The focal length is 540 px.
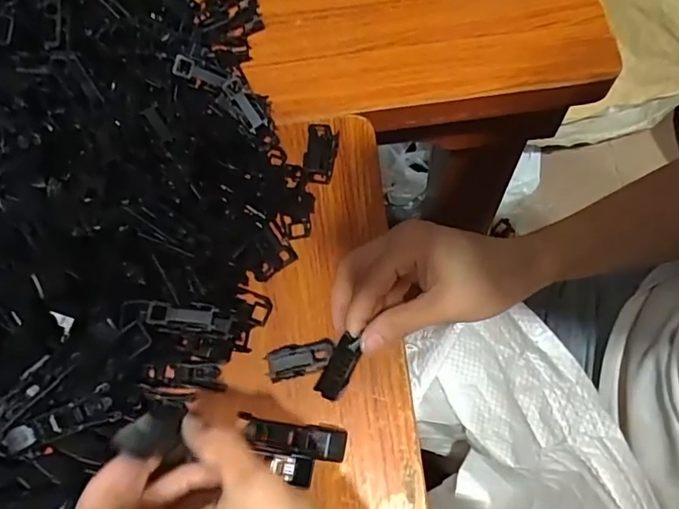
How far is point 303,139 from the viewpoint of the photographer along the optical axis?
40.9cm

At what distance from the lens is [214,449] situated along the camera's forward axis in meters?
0.248

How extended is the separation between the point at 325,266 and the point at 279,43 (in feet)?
0.649

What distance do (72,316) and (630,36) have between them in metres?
1.027

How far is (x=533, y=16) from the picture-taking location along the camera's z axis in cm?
42.9

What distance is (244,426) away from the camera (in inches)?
13.51

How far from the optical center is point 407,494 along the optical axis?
0.327 metres

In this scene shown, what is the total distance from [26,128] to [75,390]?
0.161m

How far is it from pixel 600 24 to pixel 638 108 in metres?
0.676

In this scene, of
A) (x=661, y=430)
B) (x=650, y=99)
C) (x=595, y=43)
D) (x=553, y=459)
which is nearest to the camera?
(x=661, y=430)

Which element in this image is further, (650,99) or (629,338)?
(650,99)

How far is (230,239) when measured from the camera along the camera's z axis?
35.3 centimetres

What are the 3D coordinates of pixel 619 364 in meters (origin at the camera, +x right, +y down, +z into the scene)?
(0.205, 0.081, 0.384)

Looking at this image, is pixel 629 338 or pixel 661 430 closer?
pixel 661 430

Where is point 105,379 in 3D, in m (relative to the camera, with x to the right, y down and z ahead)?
(-0.137, 0.074, 0.331)

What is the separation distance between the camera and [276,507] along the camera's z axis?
0.232m

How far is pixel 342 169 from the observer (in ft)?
1.304

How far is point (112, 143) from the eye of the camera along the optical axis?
1.148 feet

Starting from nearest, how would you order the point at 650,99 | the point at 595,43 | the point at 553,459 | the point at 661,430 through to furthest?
the point at 661,430, the point at 553,459, the point at 595,43, the point at 650,99

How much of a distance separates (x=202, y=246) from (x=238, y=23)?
0.691 ft

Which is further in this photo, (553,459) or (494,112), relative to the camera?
(494,112)

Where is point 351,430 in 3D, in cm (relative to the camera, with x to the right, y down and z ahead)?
(0.8, 11.1, 34.2)

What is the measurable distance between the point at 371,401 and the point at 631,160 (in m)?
0.931
